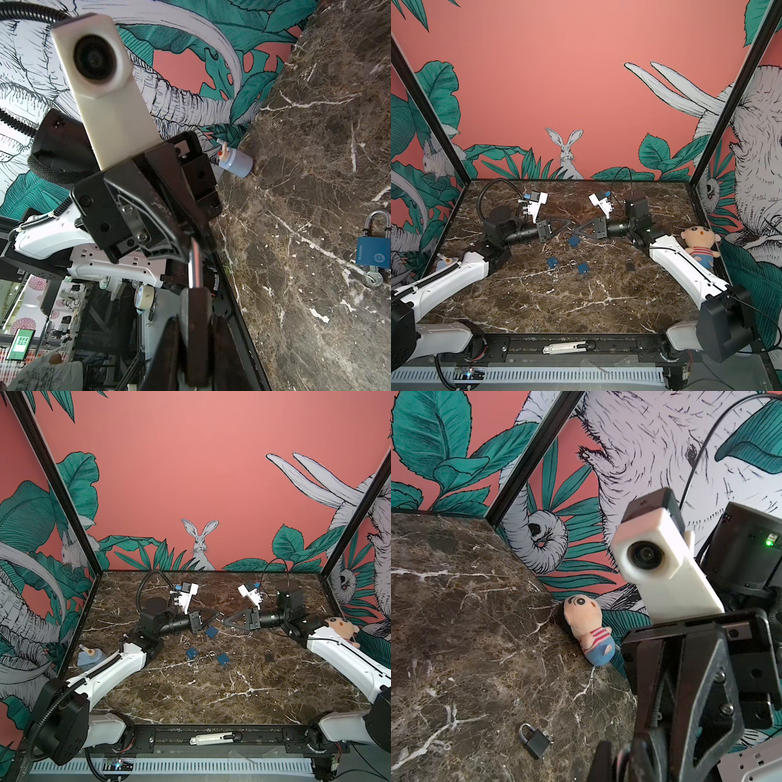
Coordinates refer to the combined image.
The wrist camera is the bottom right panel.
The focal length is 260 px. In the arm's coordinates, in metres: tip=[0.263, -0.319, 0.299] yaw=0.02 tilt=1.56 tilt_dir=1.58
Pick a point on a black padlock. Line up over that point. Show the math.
Black padlock: pixel (536, 742)
Where the gripper would land: (616, 756)
Error right in the picture ≈ 0.081 m, after correcting for the viewing angle (in raw pixels, the point is left of the landing spot)
Error up in the picture ≈ 0.200 m
Picture right, in the arm's axes = (cos(yaw), sin(yaw)) = (cos(0.02), sin(0.02)) = (1.000, 0.020)
Picture up, in the arm's axes = (-sin(yaw), cos(yaw)) = (-0.020, 1.000)
Move = error right × picture right + error up × picture up = 0.081 × (1.000, 0.020) + 0.200 × (-0.020, 1.000) = (0.077, 0.202) m
New position = tip + move = (0.263, -0.319) + (0.077, 0.202) = (0.340, -0.117) m
Length of the move = √(0.077² + 0.202²) = 0.216 m
Lined up already (within 0.02 m)? 0.216 ≥ 0.02, so no
